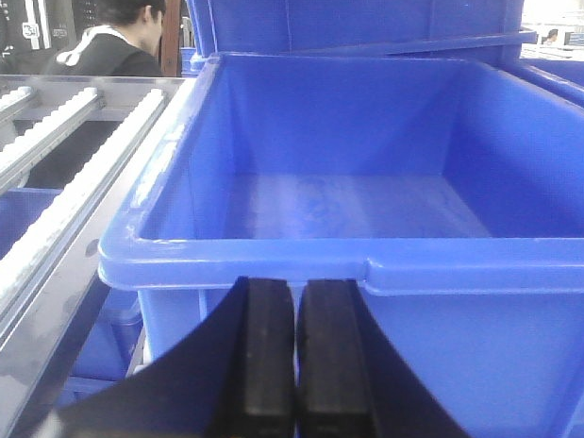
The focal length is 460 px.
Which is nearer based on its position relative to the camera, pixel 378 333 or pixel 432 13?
pixel 378 333

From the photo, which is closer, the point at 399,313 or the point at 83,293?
the point at 399,313

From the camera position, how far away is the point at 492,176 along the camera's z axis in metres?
0.540

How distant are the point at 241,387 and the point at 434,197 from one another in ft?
1.870

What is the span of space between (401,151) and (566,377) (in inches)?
17.32

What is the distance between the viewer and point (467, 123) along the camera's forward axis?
600mm

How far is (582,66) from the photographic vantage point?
0.627 m

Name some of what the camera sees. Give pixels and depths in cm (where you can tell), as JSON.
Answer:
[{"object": "person", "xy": [110, 38]}, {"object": "roller rail", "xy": [72, 195], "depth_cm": 61.3}]

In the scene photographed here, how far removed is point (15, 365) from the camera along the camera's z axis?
32.8 cm

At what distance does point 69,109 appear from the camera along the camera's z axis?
3.027ft

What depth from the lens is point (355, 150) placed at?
651 mm

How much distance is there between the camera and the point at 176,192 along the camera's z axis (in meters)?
0.283

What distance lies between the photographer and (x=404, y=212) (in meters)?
0.583

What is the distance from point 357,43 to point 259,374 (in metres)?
0.598

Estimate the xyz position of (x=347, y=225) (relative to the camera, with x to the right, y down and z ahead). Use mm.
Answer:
(66, 7, 554)

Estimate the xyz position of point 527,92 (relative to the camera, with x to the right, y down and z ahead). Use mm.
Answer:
(232, -126, 464)

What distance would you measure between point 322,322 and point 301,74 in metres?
0.548

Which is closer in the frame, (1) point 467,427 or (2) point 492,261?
(2) point 492,261
